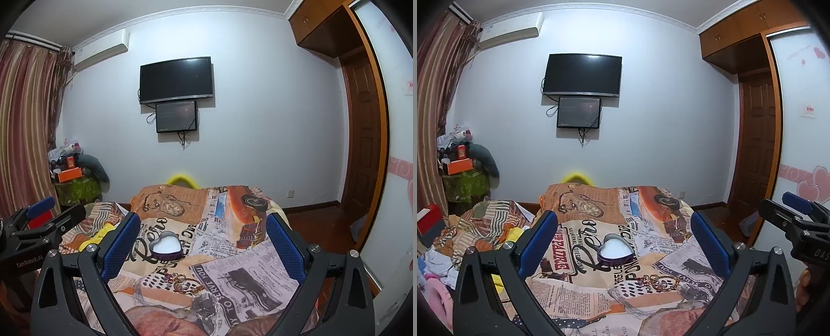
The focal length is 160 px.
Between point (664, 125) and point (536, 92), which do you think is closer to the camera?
point (536, 92)

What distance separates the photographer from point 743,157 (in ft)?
5.631

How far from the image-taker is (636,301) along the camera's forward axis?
0.217 m

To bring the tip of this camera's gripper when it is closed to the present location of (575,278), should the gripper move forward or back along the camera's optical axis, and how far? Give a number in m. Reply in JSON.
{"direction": "forward", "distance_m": 0.159}

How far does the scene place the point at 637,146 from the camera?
62.83 inches

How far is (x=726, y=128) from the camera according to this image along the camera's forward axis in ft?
5.987

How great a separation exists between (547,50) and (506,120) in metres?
0.831

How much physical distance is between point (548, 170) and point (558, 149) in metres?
0.236

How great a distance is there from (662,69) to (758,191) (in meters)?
1.855

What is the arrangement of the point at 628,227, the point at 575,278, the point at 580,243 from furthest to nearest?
the point at 628,227
the point at 580,243
the point at 575,278

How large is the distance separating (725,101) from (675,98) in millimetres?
861

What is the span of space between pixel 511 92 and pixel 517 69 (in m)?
0.273

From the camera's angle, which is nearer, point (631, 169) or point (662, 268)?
point (662, 268)

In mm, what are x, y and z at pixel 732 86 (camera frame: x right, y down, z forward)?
(1613, -1191, 1725)

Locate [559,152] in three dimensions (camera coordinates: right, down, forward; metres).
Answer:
(-0.620, -0.130, 1.439)

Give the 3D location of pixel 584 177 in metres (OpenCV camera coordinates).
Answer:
(-0.391, 0.102, 1.513)

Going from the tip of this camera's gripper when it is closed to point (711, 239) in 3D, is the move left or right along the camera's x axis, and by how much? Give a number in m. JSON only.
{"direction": "right", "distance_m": 0.052}

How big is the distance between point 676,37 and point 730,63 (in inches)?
31.46

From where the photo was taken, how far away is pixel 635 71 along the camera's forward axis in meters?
1.426

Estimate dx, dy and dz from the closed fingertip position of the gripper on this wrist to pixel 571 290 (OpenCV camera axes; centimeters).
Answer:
(-10.8, 22.5, 11.2)

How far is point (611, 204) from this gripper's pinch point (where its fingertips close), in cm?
73.8

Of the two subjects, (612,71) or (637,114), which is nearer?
(612,71)

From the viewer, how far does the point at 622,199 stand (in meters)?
0.904

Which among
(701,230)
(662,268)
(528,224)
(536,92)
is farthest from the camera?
(536,92)

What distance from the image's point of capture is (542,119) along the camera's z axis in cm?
133.3

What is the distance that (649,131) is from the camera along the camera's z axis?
1595 mm

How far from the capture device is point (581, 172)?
5.006 ft
